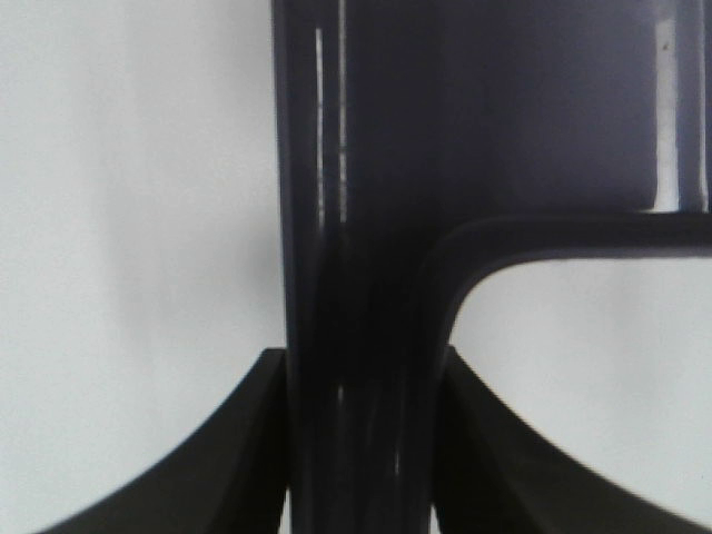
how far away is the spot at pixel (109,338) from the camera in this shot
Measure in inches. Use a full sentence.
The range from the camera to the spot at pixel (109,338) is 7.5 in.
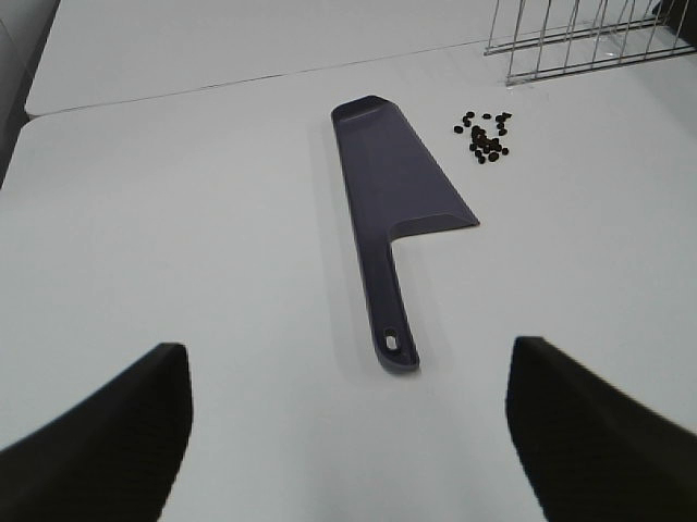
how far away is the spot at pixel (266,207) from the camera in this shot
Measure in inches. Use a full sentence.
The range from the camera to the spot at pixel (266,207) is 20.5 in.
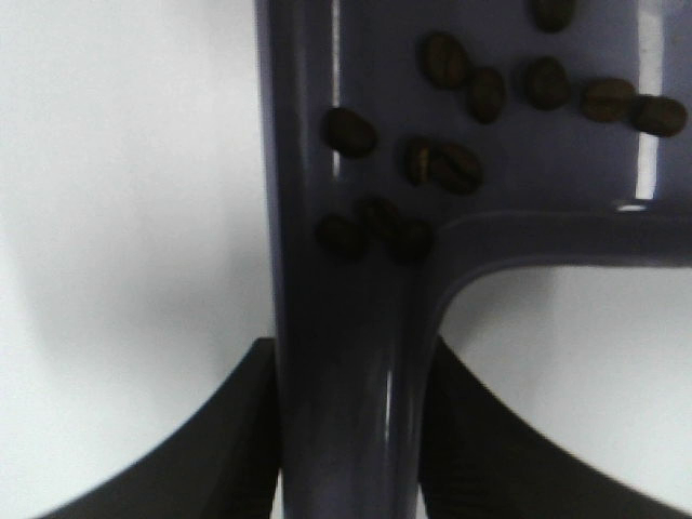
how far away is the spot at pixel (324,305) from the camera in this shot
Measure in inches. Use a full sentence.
The range from the camera to the spot at pixel (324,305) is 5.1 in.
